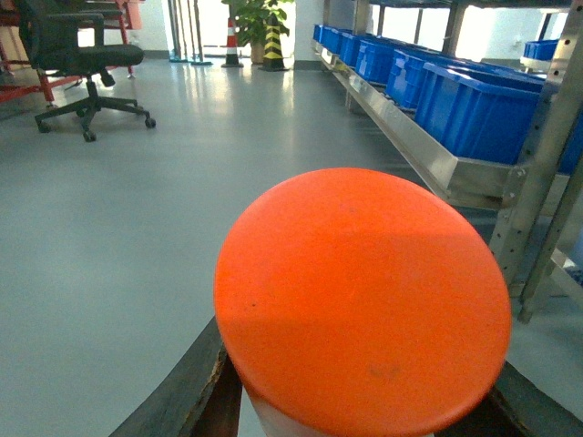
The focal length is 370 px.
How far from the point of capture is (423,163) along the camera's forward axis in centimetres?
94.6

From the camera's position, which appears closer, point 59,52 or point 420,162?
point 420,162

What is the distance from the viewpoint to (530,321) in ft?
2.980

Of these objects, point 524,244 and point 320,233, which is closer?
point 320,233

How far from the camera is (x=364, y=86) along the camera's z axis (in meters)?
1.548

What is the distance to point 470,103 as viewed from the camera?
31.37 inches

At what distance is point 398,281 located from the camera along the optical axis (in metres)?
0.063

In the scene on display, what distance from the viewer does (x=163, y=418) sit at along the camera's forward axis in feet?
0.198

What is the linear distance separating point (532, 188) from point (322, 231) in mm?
857

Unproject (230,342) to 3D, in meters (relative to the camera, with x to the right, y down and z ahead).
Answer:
(-0.011, 0.020, 0.062)

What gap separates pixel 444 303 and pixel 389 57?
1700 mm

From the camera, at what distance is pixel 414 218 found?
0.065 meters

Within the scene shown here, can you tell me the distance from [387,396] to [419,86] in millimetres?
1284

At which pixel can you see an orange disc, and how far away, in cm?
(363, 301), 6.2 cm

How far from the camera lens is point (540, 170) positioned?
29.22 inches

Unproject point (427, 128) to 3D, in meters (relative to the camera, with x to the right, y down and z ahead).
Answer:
(0.356, -0.269, 1.000)

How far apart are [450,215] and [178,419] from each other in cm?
5.8

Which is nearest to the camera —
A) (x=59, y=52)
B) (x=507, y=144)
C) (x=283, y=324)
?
(x=283, y=324)
